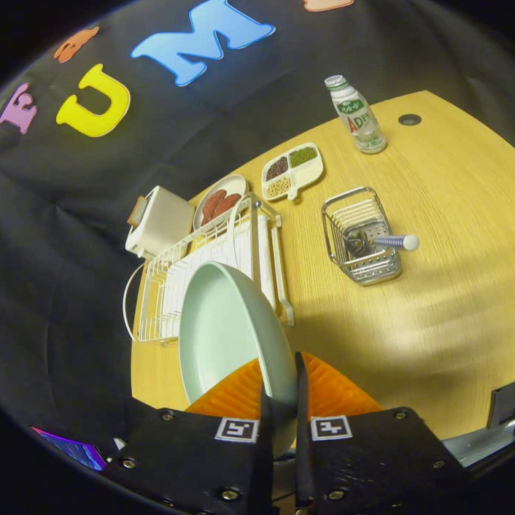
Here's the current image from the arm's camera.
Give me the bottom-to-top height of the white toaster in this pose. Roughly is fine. I'd say 17 cm.
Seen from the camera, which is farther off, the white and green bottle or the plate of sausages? The plate of sausages.
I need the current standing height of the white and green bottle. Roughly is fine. Its top is 18 cm up.
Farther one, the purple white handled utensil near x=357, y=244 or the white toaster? Farther: the white toaster
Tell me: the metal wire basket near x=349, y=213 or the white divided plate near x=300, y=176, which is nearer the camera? The metal wire basket is closer to the camera.
